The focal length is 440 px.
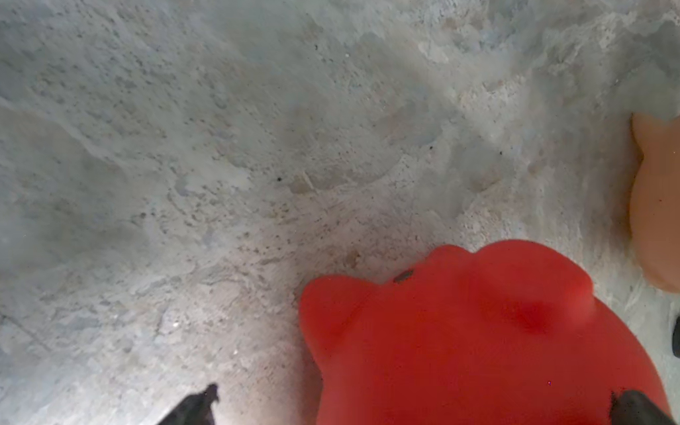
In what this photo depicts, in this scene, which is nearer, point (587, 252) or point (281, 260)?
point (281, 260)

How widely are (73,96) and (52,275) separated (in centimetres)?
4.5

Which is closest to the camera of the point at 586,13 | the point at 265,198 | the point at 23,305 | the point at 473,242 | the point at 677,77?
the point at 23,305

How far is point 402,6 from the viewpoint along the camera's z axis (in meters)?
0.17

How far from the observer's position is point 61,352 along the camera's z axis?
13.8 cm

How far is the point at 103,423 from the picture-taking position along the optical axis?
0.15 m

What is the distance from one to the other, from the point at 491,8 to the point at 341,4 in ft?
0.27

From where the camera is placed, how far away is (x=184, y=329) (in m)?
0.15

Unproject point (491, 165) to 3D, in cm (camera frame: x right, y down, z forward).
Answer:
(7.5, -2.2, 20.8)

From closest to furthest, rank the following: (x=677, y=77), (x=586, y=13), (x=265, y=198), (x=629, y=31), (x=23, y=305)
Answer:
(x=23, y=305)
(x=265, y=198)
(x=586, y=13)
(x=629, y=31)
(x=677, y=77)

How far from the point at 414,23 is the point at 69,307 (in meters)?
0.14

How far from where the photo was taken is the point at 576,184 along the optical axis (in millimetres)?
246

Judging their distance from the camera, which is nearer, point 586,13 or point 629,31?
point 586,13

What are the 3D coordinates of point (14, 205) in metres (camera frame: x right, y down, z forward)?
(-0.081, -0.003, 0.127)

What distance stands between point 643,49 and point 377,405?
287mm

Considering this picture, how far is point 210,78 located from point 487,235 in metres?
0.14

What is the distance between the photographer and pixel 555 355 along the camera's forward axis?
105mm

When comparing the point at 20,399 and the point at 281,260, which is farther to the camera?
the point at 281,260

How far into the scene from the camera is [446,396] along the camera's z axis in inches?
4.18

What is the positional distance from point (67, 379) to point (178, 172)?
2.33 inches

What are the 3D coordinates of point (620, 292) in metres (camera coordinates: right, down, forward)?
(0.195, 0.052, 0.291)

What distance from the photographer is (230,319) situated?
0.16 m

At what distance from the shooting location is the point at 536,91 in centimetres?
21.7
